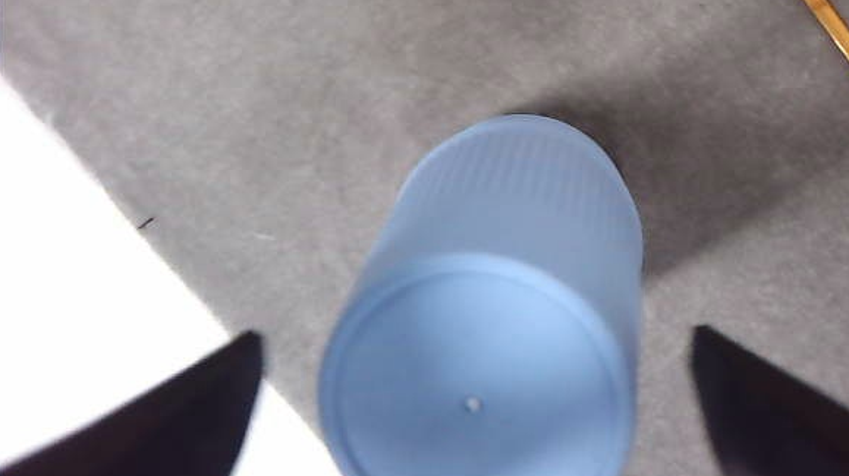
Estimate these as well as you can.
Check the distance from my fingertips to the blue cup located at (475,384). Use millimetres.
approx. 8 mm
